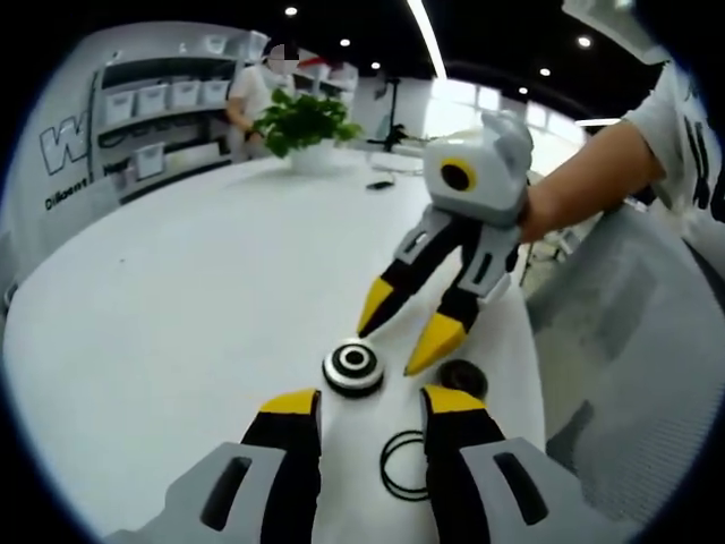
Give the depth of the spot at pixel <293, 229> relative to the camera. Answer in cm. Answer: 36.9 centimetres.
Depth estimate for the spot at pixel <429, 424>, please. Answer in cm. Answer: 8.3 centimetres.
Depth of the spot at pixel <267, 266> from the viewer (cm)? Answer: 27.5 centimetres.
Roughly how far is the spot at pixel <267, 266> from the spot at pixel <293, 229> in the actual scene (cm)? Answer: 11.4 centimetres.
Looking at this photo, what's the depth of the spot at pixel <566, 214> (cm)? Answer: 18.9 centimetres.
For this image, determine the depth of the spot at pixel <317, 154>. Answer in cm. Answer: 70.2 centimetres.
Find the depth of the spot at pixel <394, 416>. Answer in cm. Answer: 14.3 centimetres.
